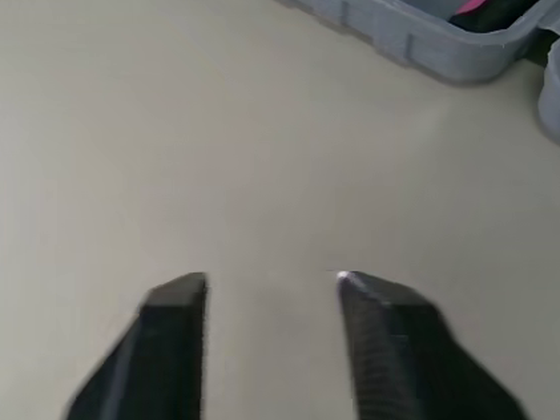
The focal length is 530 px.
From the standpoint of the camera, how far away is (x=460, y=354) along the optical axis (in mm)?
68

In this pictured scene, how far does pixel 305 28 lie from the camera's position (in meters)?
0.203

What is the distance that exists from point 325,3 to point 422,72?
0.041m

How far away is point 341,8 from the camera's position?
18.6 centimetres

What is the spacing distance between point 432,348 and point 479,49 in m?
0.122

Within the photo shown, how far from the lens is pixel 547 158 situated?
164 millimetres

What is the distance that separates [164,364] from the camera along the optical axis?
65 millimetres

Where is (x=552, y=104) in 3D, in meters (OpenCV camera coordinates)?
(0.073, -0.028, 0.152)

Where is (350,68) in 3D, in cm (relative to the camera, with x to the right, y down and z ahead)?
(2.4, -4.9, 19.1)

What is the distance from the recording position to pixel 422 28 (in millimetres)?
165

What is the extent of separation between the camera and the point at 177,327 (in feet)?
0.231

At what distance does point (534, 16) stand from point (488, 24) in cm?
1.2

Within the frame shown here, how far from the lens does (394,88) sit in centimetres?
18.3

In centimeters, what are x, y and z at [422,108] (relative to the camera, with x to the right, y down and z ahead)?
(4.6, -3.2, 17.8)

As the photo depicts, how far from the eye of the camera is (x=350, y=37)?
0.651 ft

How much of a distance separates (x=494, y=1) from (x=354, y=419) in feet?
0.499
